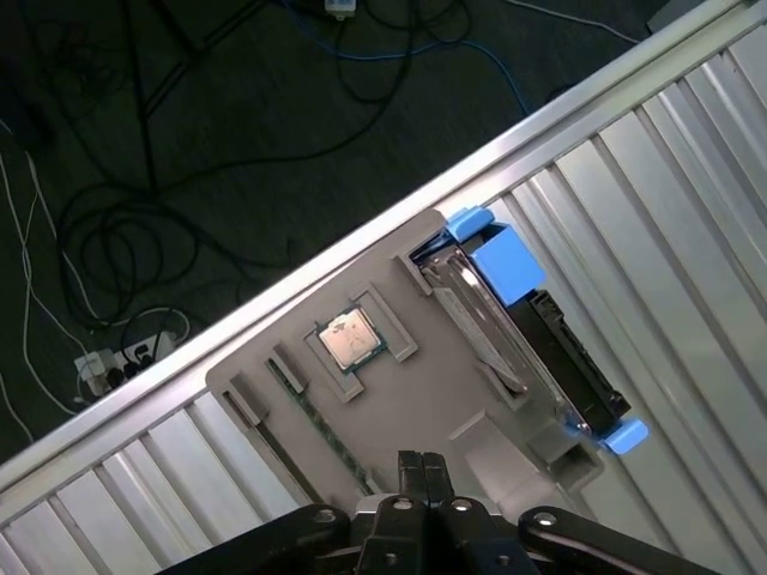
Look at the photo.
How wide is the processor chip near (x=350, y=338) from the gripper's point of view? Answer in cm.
3.4 cm
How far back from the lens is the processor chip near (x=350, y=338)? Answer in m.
0.326 m
